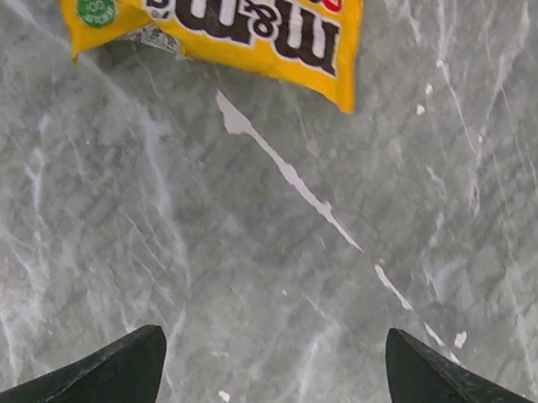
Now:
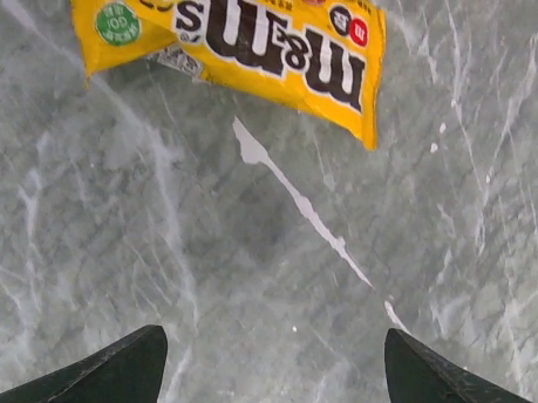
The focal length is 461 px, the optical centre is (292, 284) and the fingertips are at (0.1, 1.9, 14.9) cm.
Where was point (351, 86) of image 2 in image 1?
[323, 50]
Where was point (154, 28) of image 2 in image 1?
[128, 9]
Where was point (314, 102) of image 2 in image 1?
[285, 68]
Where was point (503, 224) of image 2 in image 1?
[499, 185]
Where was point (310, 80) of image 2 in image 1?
[279, 46]
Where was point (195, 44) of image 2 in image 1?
[166, 20]
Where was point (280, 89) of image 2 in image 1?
[251, 58]
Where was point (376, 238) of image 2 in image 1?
[364, 202]
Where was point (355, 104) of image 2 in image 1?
[328, 68]
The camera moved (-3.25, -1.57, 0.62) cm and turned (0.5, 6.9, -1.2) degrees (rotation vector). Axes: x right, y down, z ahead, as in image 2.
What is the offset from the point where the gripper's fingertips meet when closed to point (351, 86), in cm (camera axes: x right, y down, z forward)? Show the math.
Match in image 1: (323, 50)
Lens distortion: small
Corrected for the turn = (323, 50) rotated by (-0.5, -6.9, 1.2) degrees = (272, 55)
Disparity in x = 272 - 351 = -79 px
Pixels from centre = 272 - 292 = -20 px
Depth = (focal length * move right - pixels from centre * move ahead) / disparity = (461 * (-3.25) - (-20) * 0.62) / (-79) = (-1498.25 - (-12.4)) / (-79) = -1485.85 / (-79) = 18.8 cm
Right of the camera = (x - centre x) * depth / focal length = (351 - 292) * 18.8 / 461 = 2.4 cm
Down from the camera = (y - centre y) * depth / focal length = (86 - 284) * 18.8 / 461 = -8.1 cm
Offset = (right, down, depth) - fingertips = (2.4, -8.1, 18.8) - (0.1, 1.9, 14.9) = (2.3, -10.0, 3.9) cm
Between the fingers? no
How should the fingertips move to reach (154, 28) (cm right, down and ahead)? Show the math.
Match in image 1: (128, 9)
Lens distortion: small
Corrected for the turn = (128, 9) rotated by (-0.5, -6.9, 1.2) degrees = (70, -4)
Disparity in x = 70 - 154 = -84 px
Pixels from centre = 70 - 292 = -222 px
Depth = (focal length * move right - pixels from centre * move ahead) / disparity = (461 * (-3.25) - (-222) * 0.62) / (-84) = (-1498.25 - (-137.64)) / (-84) = -1360.61 / (-84) = 16.2 cm
Right of the camera = (x - centre x) * depth / focal length = (154 - 292) * 16.2 / 461 = -4.8 cm
Down from the camera = (y - centre y) * depth / focal length = (28 - 284) * 16.2 / 461 = -9.0 cm
Offset = (right, down, depth) - fingertips = (-4.8, -9.0, 16.2) - (0.1, 1.9, 14.9) = (-4.9, -10.9, 1.3) cm
Between the fingers? no
